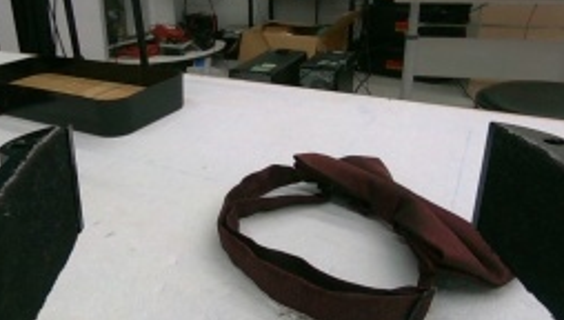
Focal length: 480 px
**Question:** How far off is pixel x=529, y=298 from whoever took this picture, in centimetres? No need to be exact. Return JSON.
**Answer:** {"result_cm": 21}

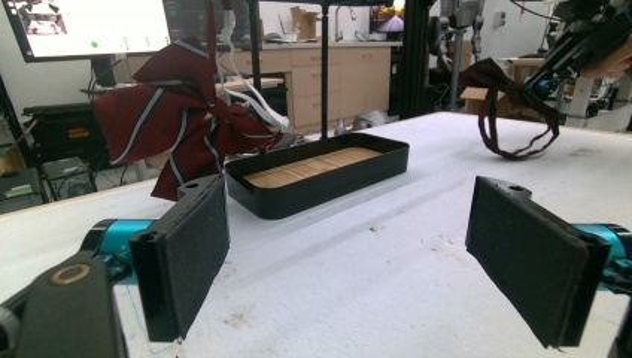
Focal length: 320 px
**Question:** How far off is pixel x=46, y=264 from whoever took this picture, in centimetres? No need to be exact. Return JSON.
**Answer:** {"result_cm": 23}

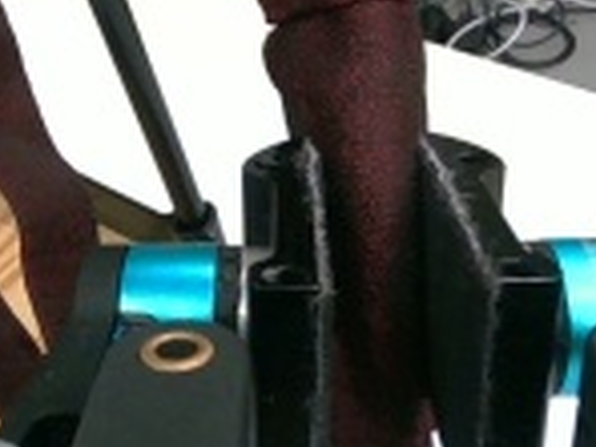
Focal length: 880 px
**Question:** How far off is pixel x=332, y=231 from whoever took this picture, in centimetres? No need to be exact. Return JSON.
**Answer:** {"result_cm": 9}

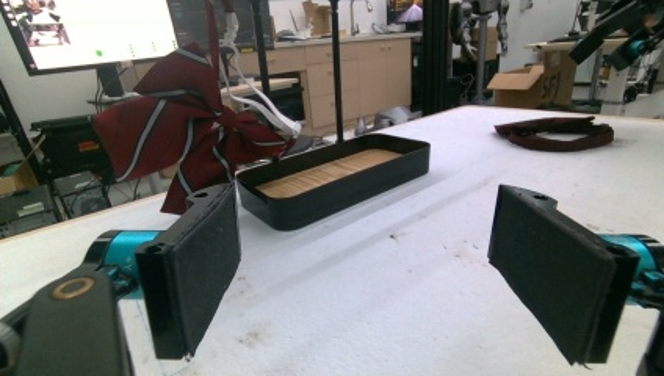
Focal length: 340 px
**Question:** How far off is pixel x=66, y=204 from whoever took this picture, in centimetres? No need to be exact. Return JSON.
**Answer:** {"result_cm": 136}

